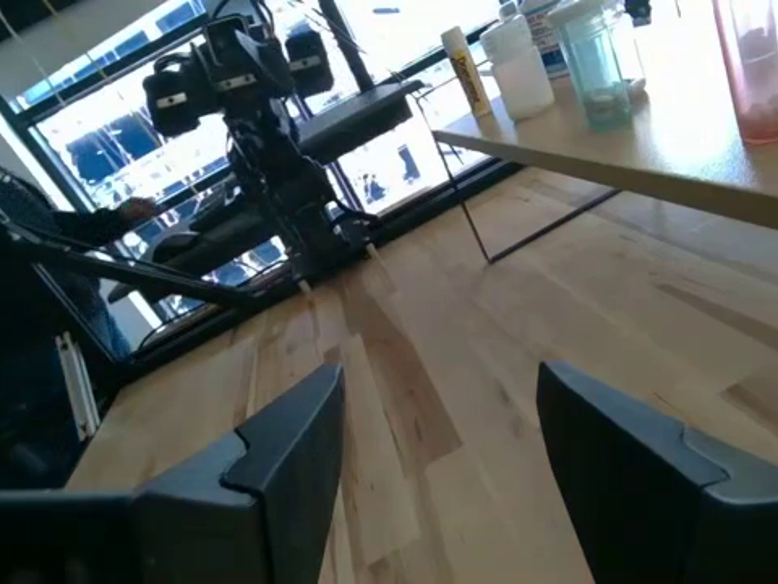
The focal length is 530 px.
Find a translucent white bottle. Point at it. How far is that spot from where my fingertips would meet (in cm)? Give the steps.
Where the fingertips would meet: at (451, 382), depth ~ 10.9 cm
Translucent white bottle: at (512, 54), depth ~ 33.8 cm
Forward = object depth - fingertip depth = 33.8 - 10.9 = 22.9 cm
Right of the fingertips ~ 6.2 cm
Down from the fingertips ~ -17.3 cm
Straight-line distance = sqrt(forward**2 + right**2 + down**2) = sqrt(22.9**2 + 6.2**2 + (-17.3)**2) = 29.4 cm
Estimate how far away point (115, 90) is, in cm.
285.8
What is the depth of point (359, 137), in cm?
107.1
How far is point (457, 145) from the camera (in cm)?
42.3
